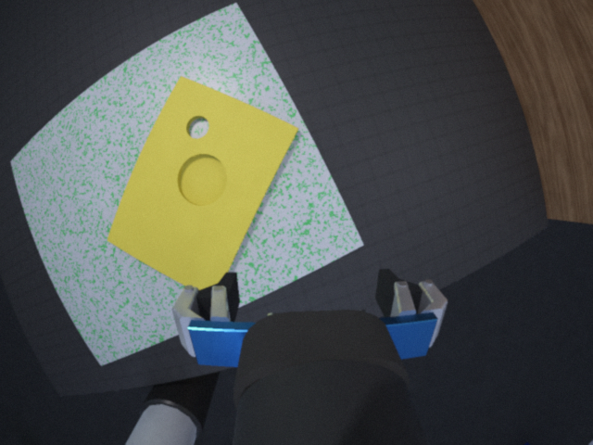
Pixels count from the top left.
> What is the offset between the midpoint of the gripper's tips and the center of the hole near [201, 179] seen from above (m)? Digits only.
0.115
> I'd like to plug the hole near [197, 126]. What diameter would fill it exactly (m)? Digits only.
0.024
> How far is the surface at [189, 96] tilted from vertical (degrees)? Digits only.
90
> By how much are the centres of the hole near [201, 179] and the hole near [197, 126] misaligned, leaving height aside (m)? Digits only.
0.055
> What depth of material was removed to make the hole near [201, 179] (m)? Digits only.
0.008
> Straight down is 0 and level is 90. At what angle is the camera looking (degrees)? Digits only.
7
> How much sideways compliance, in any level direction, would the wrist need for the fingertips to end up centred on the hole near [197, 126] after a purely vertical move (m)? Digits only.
0.157
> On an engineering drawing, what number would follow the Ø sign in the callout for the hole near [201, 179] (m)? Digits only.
0.053
